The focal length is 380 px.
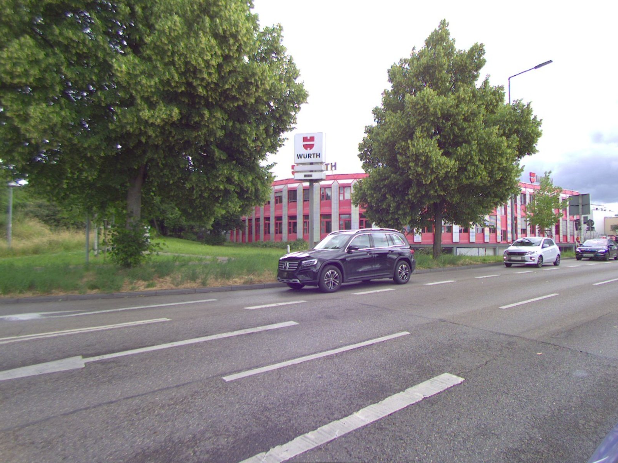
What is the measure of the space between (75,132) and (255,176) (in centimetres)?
519

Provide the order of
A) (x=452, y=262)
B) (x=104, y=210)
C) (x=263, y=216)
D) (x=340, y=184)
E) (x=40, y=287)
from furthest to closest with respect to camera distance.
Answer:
(x=263, y=216)
(x=340, y=184)
(x=452, y=262)
(x=104, y=210)
(x=40, y=287)

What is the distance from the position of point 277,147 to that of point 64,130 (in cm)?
613

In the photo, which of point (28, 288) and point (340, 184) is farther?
point (340, 184)

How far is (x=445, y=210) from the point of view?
20524 mm

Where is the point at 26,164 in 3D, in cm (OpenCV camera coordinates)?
(-777, -179, 1096)

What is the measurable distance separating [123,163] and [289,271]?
5826mm

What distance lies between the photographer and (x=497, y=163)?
17.1 m

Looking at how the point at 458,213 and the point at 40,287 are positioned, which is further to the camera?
the point at 458,213

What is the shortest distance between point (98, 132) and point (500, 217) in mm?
41285

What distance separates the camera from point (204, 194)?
12340 mm

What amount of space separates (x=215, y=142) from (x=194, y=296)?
15.8ft

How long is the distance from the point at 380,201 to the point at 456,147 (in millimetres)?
4313

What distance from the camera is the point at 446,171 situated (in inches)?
664

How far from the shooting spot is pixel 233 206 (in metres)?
11.8

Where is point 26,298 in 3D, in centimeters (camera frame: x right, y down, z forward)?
(-678, 156, 960)

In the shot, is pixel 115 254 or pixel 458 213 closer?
pixel 115 254

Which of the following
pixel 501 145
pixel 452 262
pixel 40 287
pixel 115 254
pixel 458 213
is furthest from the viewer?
pixel 458 213

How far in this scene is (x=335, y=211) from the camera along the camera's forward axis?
40.2m

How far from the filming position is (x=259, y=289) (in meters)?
11.0

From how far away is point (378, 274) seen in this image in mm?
11044

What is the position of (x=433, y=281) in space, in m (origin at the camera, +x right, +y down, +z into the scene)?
(3.77, 1.45, 11.44)

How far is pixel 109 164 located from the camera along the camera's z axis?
1191cm
